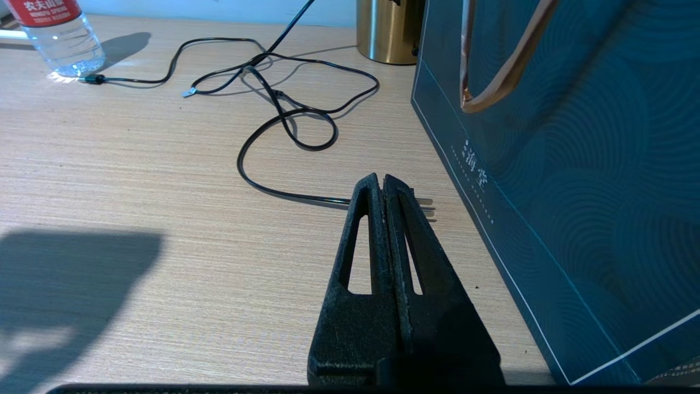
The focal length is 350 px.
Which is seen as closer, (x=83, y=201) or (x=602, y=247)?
(x=602, y=247)

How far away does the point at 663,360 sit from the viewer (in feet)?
0.434

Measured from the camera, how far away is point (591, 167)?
0.155m

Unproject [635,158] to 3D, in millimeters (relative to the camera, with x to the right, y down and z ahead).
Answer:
(108, -15, 133)

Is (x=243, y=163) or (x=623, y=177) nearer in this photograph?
(x=623, y=177)

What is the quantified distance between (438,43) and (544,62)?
0.442 feet

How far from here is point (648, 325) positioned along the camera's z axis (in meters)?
0.136

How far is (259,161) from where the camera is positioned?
1.056 ft

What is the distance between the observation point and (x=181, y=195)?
0.293 meters

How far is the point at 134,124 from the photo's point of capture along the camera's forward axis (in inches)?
14.21

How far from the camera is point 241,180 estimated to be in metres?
0.305

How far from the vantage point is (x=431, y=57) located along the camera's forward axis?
312 millimetres

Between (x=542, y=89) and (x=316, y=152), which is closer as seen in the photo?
(x=542, y=89)

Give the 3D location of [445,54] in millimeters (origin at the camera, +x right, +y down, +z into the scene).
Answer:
(75, -115, 282)

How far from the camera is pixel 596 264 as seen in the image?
158mm

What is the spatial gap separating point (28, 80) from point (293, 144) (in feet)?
1.169

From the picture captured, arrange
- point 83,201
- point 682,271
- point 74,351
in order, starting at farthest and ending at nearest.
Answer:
1. point 83,201
2. point 74,351
3. point 682,271

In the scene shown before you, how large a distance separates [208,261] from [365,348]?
0.207 metres

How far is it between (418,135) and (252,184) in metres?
0.164

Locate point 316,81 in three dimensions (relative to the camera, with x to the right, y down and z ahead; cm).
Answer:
(-4.1, -13.7, 41.3)

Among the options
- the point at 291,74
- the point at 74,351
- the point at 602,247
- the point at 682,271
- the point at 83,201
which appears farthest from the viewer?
the point at 291,74

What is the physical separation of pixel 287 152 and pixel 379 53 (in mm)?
209

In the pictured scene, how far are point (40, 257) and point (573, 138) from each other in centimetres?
34.4
